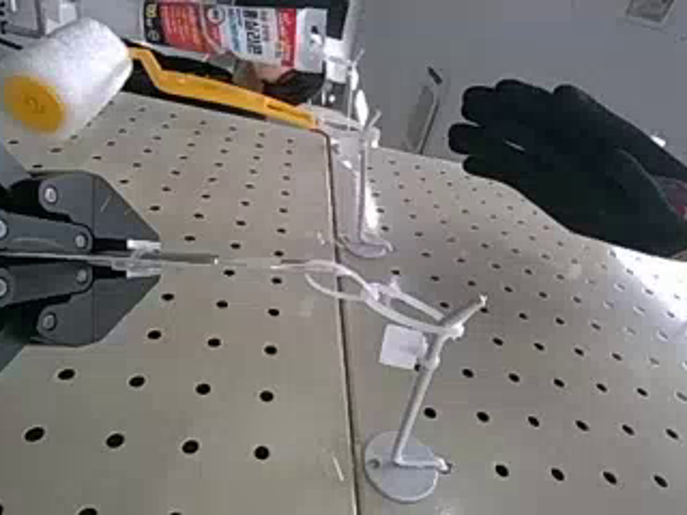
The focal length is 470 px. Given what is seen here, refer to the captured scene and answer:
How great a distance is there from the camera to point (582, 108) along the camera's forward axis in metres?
0.26

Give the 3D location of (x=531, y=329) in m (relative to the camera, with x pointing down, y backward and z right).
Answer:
(0.048, -0.307, 0.124)

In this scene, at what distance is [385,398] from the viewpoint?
0.763 ft

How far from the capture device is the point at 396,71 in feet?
9.79

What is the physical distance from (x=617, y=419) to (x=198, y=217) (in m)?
0.29

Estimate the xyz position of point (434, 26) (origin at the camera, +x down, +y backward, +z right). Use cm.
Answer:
(-136.1, -272.3, 53.8)

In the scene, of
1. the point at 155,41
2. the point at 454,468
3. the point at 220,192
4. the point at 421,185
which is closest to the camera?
the point at 454,468

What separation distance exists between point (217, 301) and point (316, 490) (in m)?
0.12

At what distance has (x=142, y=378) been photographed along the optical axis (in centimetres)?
20.9

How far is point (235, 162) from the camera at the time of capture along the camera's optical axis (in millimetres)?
405

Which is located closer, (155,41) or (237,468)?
(237,468)

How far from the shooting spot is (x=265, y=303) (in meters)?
0.27

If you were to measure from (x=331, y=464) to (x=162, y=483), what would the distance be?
0.220 ft

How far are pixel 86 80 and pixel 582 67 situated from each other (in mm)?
2601

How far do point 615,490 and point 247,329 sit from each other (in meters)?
0.20

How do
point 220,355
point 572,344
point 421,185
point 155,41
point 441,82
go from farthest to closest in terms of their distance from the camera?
point 441,82
point 421,185
point 155,41
point 572,344
point 220,355

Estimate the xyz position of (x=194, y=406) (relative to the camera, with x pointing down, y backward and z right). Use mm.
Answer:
(65, -204, -65)

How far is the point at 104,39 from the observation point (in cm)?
26.0

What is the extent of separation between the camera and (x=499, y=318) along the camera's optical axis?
0.31m

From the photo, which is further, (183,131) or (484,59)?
(484,59)

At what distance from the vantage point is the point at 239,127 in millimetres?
470

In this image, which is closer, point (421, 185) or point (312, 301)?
point (312, 301)

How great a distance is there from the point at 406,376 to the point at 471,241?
0.584ft
